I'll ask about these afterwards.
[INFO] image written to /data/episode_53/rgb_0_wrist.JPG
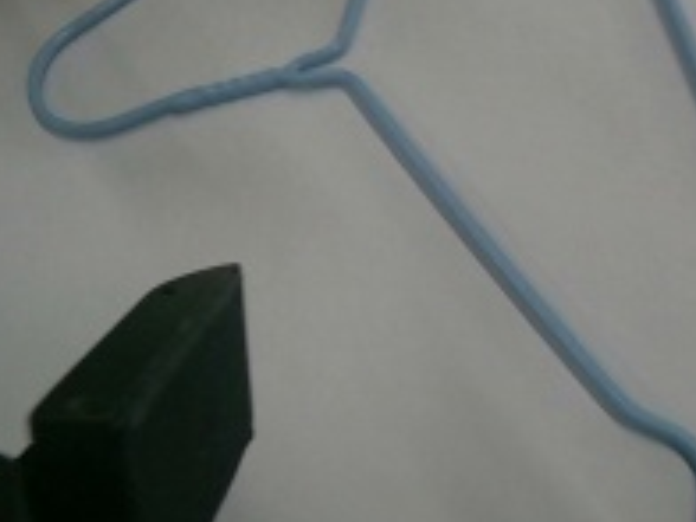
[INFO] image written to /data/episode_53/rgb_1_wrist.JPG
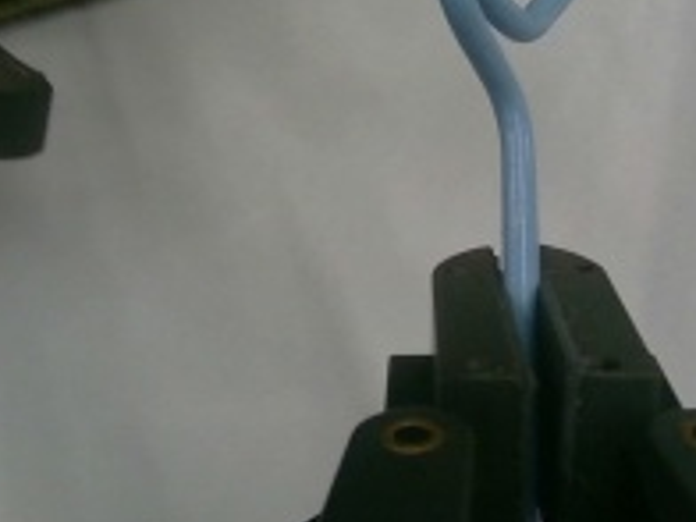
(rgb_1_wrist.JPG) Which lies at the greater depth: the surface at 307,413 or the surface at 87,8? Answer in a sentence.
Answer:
Depth comparison of the surface at 307,413 and the surface at 87,8: the farther is the surface at 87,8.
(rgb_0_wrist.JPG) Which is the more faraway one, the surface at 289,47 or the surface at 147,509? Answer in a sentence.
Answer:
Of the surface at 289,47 and the surface at 147,509, the one sitting further away is the surface at 289,47.
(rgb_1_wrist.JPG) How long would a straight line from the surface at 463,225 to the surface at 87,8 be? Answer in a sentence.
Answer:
In the real scene, the surface at 463,225 and the surface at 87,8 are separated by 0.157m, point to point.
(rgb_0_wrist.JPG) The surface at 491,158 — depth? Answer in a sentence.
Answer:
The surface at 491,158 lies at roughly 0.216m from the camera.
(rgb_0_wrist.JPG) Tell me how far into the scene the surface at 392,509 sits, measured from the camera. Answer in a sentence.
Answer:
As far as I can tell, the surface at 392,509 is 0.183m from the camera.
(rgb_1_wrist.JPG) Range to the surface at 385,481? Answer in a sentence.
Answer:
The depth at the surface at 385,481 is 0.065m.
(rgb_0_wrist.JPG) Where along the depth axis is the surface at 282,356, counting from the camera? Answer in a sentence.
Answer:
Relative to the camera, the surface at 282,356 sits at a depth of 0.205m.
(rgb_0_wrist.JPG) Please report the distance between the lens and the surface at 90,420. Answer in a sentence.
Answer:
The surface at 90,420 is at a depth of 0.069m.
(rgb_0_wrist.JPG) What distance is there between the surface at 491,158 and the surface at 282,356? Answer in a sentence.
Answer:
The distance of the surface at 491,158 from the surface at 282,356 is about 0.080m.
